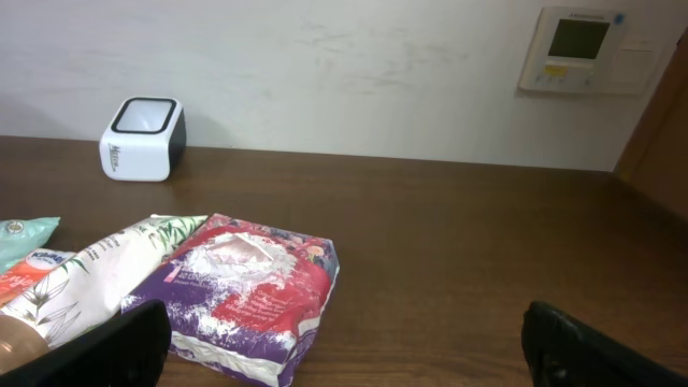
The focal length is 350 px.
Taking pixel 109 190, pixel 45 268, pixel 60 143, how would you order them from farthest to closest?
pixel 60 143
pixel 109 190
pixel 45 268

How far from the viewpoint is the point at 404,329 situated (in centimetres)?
30.5

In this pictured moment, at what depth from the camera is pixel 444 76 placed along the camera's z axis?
573 mm

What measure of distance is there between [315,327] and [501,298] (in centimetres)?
20.0

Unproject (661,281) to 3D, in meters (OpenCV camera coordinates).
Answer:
(0.368, 0.102, 0.396)

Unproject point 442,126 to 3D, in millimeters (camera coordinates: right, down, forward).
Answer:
(179, -116, 615)

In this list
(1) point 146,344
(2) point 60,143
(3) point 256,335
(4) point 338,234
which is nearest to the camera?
(1) point 146,344

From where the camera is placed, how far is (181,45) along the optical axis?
535 millimetres

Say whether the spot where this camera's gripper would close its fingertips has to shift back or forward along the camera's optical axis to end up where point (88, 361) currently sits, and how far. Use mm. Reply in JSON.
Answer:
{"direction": "back", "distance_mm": 28}

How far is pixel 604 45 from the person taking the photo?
0.54m

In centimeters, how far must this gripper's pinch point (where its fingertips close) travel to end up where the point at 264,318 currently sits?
15.7

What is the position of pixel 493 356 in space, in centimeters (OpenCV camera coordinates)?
(12.8, 13.7, 28.8)

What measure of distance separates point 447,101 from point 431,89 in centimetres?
3.7

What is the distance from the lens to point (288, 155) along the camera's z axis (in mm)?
616

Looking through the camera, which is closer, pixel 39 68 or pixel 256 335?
pixel 256 335

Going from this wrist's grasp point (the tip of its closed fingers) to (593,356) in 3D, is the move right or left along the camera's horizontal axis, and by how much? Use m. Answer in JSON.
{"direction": "right", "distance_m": 0.050}

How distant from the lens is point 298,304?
25.0 centimetres

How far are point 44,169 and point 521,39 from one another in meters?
0.75

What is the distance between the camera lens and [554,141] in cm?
63.5

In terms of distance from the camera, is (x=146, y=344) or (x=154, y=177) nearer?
(x=146, y=344)

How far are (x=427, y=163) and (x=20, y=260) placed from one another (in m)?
0.56

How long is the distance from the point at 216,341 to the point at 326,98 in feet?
1.44

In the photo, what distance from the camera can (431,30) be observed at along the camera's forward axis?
0.54 metres

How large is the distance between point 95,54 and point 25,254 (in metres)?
0.36

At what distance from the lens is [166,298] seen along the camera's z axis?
0.24 metres

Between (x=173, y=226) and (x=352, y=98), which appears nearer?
(x=173, y=226)

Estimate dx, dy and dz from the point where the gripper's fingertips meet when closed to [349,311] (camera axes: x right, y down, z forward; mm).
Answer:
(8, 74, 224)
